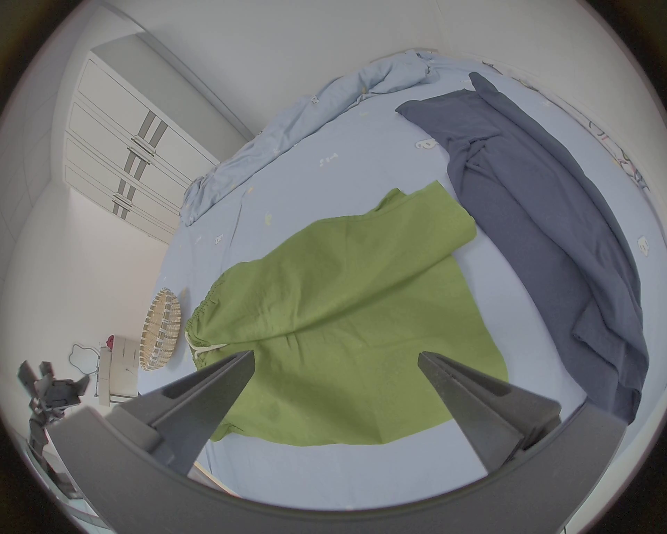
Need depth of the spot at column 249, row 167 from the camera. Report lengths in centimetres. 60.4cm from the camera.
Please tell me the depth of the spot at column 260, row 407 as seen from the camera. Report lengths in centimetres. Roughly 17.9cm from the viewpoint.
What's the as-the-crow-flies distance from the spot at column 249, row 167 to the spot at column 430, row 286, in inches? Somewhere around 28.5in.
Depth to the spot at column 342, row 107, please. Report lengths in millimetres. Somewhere near 480mm.
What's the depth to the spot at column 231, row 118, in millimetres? The spot at column 231, row 118 sits about 1118mm away.
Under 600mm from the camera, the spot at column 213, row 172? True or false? False.
